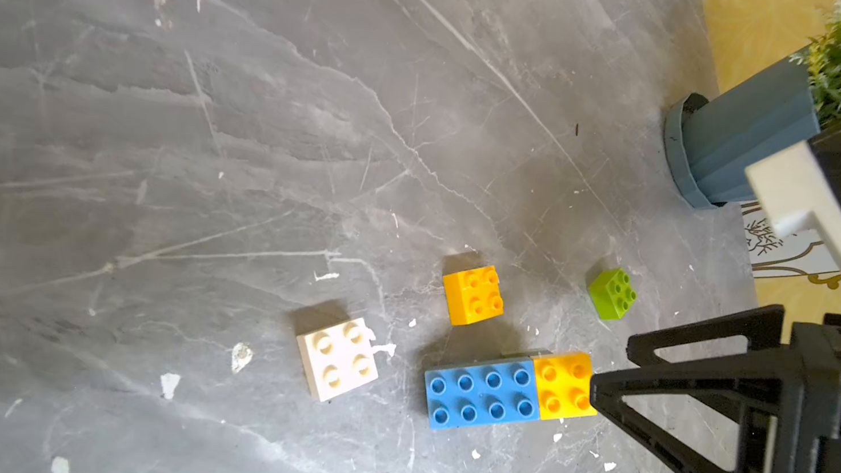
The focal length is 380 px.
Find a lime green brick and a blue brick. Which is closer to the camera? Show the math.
Lime green brick: pixel (614, 296), depth ≈ 32.6 cm
Blue brick: pixel (484, 393), depth ≈ 22.1 cm
Depths: 22.1 < 32.6
Closer to the camera: blue brick
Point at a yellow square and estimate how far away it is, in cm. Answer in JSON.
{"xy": [564, 372], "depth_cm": 22.9}
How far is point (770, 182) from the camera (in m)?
0.144
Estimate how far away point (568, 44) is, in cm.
36.7
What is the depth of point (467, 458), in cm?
25.0
